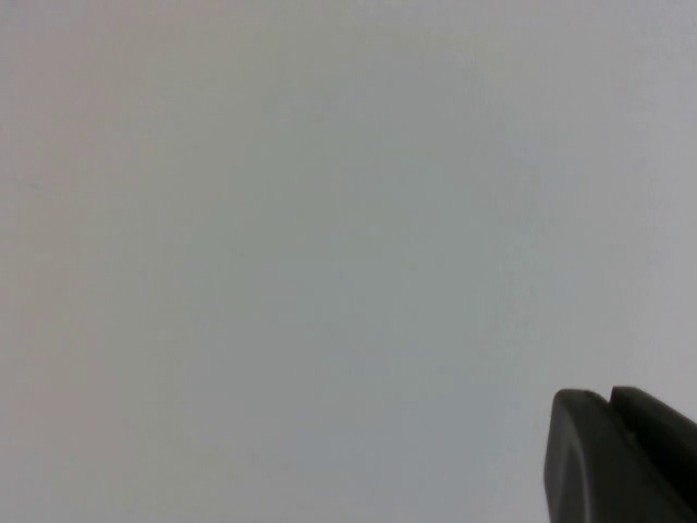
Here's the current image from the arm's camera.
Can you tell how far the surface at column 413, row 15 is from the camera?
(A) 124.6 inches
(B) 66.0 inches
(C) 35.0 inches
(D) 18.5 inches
D
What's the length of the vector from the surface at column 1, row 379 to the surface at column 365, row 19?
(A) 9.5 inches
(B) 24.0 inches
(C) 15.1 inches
C
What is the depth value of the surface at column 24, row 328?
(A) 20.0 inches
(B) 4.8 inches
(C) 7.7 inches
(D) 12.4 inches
A
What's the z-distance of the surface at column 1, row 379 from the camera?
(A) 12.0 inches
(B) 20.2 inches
B
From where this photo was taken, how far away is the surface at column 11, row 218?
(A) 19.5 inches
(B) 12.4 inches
A
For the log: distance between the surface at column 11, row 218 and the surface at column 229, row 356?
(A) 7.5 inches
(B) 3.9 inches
A
